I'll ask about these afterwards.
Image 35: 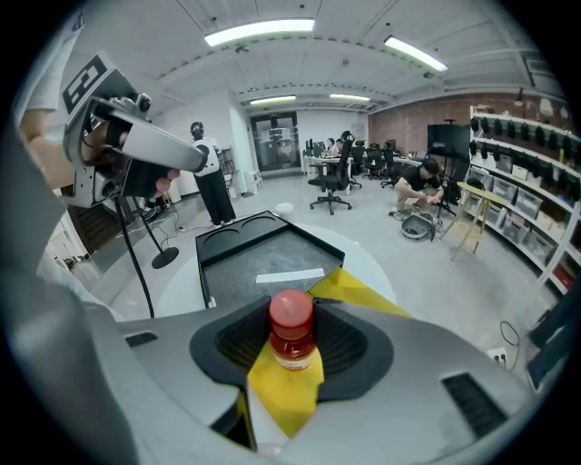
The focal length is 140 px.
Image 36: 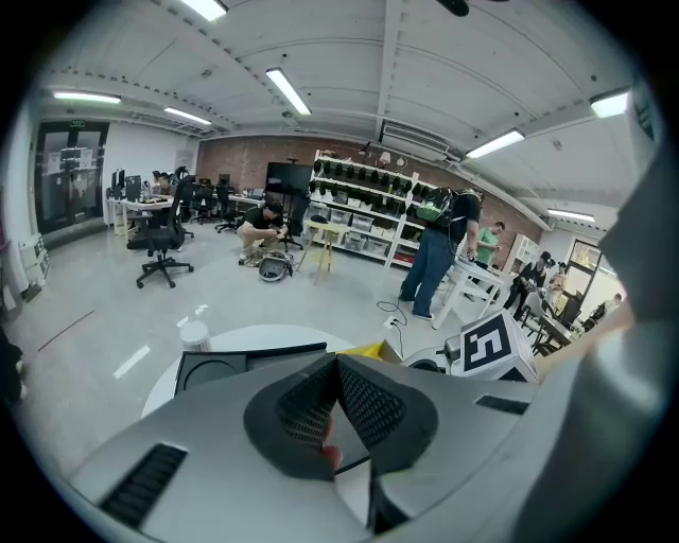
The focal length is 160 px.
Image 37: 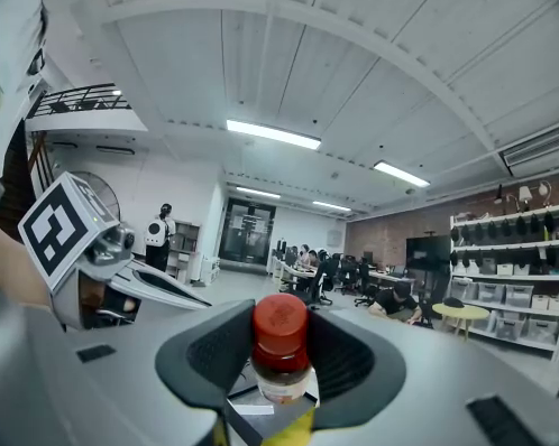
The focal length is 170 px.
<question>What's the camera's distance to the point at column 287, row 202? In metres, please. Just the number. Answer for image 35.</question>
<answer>2.72</answer>
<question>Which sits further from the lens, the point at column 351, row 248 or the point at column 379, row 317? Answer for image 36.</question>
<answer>point at column 351, row 248</answer>
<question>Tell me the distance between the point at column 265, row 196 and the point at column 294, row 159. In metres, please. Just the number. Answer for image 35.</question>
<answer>2.65</answer>
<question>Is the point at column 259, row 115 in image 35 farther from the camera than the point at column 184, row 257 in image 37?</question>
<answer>Yes</answer>
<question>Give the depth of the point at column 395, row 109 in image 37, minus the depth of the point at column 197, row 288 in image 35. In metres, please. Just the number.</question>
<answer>1.29</answer>
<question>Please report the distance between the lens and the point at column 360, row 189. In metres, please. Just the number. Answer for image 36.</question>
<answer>2.99</answer>
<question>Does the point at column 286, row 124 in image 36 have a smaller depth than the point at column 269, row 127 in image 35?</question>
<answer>Yes</answer>
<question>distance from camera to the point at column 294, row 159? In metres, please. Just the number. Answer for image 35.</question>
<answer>4.96</answer>
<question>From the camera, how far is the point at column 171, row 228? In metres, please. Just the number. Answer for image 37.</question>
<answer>2.83</answer>
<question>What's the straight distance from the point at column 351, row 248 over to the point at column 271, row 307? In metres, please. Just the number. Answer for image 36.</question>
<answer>2.32</answer>
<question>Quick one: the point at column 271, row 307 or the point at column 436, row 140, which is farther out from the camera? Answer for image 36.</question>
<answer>point at column 436, row 140</answer>
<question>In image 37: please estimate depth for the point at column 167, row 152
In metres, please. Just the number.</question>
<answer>3.53</answer>
